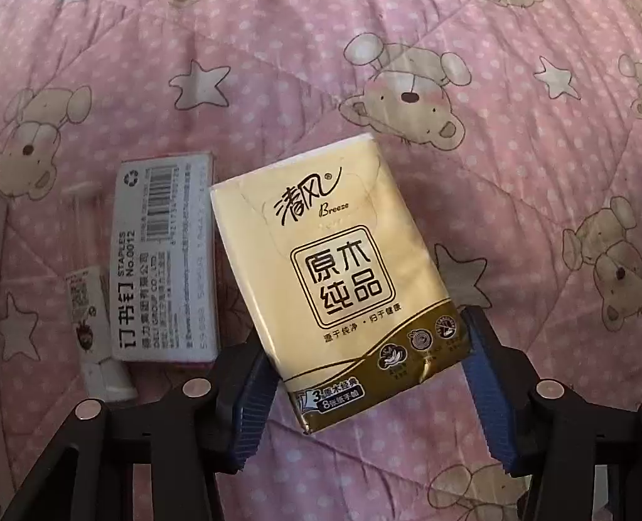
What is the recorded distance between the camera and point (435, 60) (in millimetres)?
156

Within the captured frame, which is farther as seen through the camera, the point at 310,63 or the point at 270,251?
the point at 310,63

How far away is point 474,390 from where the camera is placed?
102 mm

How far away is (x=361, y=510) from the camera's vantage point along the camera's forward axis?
0.118 meters

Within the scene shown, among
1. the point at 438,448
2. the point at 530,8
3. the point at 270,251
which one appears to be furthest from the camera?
the point at 530,8

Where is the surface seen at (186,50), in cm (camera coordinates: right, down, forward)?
(-6.4, -9.1, 14.9)

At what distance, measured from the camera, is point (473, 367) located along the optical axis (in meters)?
0.102

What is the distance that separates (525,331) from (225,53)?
171mm

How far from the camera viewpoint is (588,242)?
5.62 inches

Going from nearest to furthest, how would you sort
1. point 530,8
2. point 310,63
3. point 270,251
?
point 270,251 → point 310,63 → point 530,8

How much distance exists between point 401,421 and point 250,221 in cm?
8.4

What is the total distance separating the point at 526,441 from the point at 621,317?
0.118m

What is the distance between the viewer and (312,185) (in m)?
0.106

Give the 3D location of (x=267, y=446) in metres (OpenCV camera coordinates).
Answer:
(-0.020, 0.064, 0.121)

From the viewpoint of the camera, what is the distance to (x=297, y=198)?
10.5 cm

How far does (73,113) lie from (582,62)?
10.64 inches

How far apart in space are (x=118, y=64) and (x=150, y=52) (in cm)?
1.6

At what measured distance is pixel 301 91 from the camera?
14.8 cm

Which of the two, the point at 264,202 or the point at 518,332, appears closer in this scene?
the point at 264,202

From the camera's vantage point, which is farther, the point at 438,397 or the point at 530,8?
the point at 530,8

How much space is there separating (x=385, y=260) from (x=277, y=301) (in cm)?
3.1

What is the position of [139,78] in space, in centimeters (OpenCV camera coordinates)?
(-8.4, -7.7, 14.5)

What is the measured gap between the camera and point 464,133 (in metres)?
0.147
